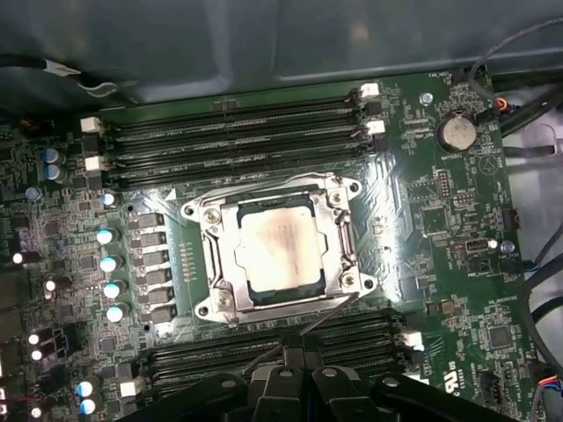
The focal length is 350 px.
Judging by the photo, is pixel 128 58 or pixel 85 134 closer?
pixel 128 58

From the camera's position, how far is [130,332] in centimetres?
19.2

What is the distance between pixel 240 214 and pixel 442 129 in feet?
0.420

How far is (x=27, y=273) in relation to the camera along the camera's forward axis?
188mm

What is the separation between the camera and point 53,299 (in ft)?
0.620

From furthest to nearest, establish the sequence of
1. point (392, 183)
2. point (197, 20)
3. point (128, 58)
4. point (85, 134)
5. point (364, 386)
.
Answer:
1. point (392, 183)
2. point (85, 134)
3. point (128, 58)
4. point (197, 20)
5. point (364, 386)

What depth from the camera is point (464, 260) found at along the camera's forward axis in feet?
0.680

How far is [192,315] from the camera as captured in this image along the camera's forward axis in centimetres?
19.4

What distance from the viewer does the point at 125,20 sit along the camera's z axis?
130mm

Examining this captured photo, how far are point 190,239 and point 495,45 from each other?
0.201 meters

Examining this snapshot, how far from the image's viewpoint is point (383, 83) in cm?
20.8

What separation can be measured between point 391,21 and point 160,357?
0.666 ft

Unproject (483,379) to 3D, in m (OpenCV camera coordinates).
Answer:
(0.119, 0.096, 0.202)

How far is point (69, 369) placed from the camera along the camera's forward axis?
0.188 metres

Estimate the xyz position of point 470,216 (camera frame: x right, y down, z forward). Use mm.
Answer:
(114, 1, 209)

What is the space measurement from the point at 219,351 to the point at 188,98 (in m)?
0.145

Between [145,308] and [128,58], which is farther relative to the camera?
[145,308]

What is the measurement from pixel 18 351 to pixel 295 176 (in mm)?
177

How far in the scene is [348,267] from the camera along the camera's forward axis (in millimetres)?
197

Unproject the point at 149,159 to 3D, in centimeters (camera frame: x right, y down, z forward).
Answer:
(-7.3, -3.1, 19.4)

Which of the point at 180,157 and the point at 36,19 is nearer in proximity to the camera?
the point at 36,19

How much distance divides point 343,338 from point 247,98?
14.8 centimetres

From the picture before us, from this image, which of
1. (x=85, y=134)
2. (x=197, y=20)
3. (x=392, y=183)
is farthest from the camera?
(x=392, y=183)
